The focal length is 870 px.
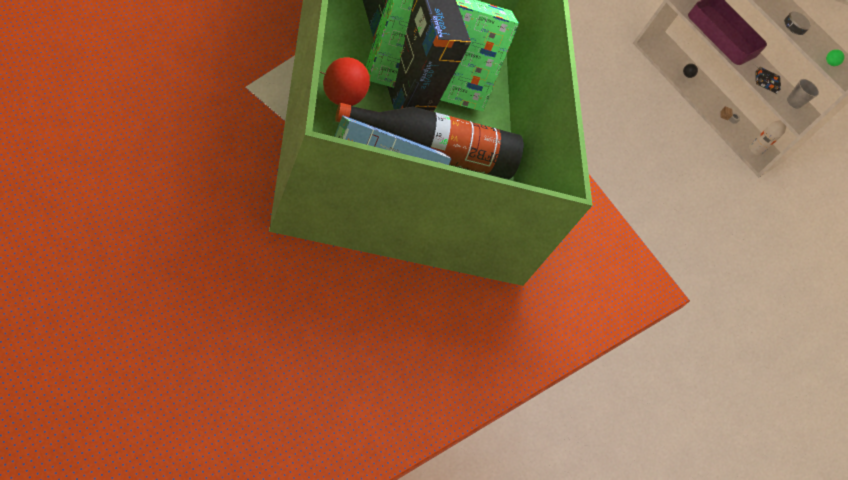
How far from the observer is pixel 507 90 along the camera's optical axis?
5.210 feet

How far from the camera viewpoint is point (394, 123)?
4.465 ft

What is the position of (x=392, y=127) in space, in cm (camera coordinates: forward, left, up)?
(136.2, 4.9, 17.6)

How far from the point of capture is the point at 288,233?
1.249 metres

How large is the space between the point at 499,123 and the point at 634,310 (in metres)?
0.400

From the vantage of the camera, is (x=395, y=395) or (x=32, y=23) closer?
(x=395, y=395)

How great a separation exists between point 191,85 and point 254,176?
0.188 m

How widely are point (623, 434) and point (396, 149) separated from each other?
4.827 ft

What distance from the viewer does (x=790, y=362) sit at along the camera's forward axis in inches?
110.60

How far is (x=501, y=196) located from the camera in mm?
1171

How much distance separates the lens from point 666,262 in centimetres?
286.3

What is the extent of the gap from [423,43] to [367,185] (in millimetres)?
309

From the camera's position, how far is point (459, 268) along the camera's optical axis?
1317 millimetres

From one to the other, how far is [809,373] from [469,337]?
196.3cm

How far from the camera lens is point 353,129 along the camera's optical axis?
48.65 inches

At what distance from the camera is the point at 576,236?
145.4 centimetres

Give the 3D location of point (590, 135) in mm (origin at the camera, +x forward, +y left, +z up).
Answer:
(3080, -589, 370)

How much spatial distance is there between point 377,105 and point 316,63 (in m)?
0.310

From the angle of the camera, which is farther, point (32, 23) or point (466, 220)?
point (32, 23)

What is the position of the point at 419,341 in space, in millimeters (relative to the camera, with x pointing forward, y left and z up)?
(1235, 6, -144)
